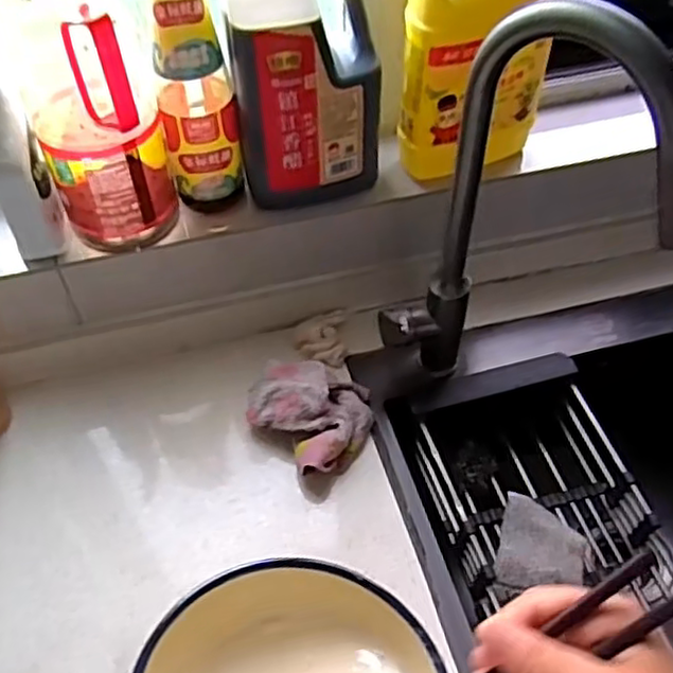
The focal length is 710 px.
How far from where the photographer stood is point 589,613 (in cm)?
32.6

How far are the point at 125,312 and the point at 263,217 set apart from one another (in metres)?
0.20

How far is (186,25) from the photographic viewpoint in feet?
2.16

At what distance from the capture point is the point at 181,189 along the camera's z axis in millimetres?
772

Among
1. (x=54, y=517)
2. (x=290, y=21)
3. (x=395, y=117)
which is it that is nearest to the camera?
(x=290, y=21)

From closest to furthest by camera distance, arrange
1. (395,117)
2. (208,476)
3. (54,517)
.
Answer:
(54,517) < (395,117) < (208,476)

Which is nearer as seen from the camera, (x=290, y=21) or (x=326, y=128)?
(x=290, y=21)

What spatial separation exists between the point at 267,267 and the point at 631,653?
0.66 meters

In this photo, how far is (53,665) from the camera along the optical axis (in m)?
0.66

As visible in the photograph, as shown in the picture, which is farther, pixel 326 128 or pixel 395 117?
pixel 395 117

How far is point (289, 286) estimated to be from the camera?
0.90 meters

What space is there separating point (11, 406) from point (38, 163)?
303 mm

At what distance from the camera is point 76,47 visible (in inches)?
24.22

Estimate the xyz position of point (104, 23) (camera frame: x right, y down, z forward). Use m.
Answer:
(-0.187, -0.248, 0.592)

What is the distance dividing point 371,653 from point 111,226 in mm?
502

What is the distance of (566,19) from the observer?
0.48 meters

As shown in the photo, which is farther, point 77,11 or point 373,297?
point 373,297

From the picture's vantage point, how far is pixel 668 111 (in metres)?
0.47

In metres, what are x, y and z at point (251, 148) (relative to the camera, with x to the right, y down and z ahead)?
(-0.089, -0.191, 0.756)

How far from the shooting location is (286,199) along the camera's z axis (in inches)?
32.16

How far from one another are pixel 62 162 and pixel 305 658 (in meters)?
0.50

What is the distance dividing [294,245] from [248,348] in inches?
6.27

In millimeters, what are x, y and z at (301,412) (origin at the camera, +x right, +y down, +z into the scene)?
(-38, 82, 741)
